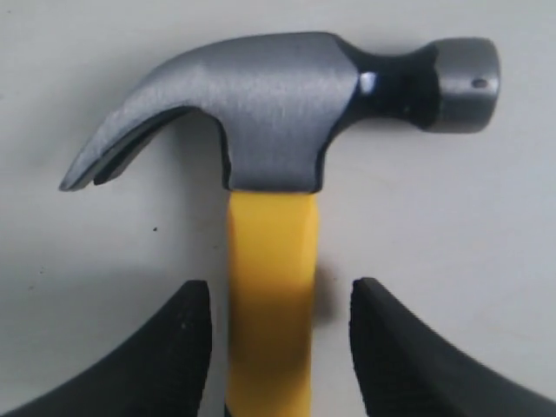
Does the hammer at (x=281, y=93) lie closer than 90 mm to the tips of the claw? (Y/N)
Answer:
Y
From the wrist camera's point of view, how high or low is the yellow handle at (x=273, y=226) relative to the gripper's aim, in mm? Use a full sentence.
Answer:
Looking through the wrist camera, the vertical separation between the gripper's forward line and the yellow handle at (x=273, y=226) is 28 mm up.
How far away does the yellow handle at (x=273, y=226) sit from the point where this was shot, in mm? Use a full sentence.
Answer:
From the viewpoint of this photo, the yellow handle at (x=273, y=226) is 107 mm away.
